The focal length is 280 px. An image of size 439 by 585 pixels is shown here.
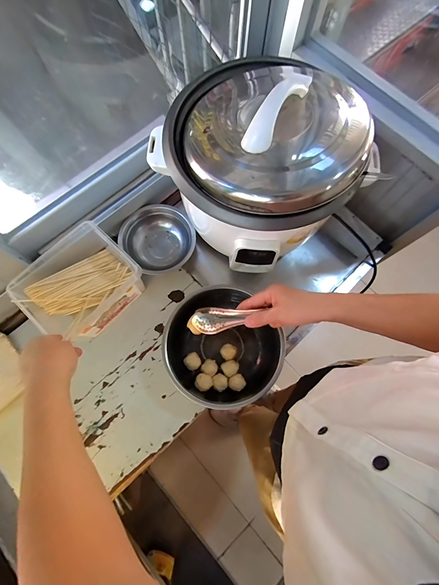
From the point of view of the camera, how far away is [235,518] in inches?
46.92

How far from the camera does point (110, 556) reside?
216 millimetres

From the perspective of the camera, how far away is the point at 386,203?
25.20 inches

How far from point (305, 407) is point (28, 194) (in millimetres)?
2083

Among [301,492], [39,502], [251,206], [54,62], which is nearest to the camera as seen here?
[39,502]

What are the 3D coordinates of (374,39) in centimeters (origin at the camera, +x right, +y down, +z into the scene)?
(69.4, -113.6, 123.8)

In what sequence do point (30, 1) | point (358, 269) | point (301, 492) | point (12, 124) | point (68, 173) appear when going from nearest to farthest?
1. point (301, 492)
2. point (358, 269)
3. point (30, 1)
4. point (12, 124)
5. point (68, 173)

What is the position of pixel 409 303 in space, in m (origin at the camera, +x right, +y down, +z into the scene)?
(0.261, 0.016, 0.378)

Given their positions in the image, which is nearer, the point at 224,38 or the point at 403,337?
the point at 403,337

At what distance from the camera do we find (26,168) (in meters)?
1.626

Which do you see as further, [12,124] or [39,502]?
[12,124]

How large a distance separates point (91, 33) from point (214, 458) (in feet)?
6.256

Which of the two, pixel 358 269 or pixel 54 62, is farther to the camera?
pixel 54 62

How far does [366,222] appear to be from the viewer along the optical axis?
704mm

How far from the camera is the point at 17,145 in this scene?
1.500 meters

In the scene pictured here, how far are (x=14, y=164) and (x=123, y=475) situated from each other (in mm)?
1795

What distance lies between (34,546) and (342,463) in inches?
10.17

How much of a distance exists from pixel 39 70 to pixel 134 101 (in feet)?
1.445

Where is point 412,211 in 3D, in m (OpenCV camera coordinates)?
(0.433, -0.181, 0.621)

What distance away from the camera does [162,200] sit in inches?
24.86

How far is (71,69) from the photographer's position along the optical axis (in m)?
1.269

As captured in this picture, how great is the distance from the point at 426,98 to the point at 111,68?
67.43 inches

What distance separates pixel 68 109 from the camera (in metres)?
1.413
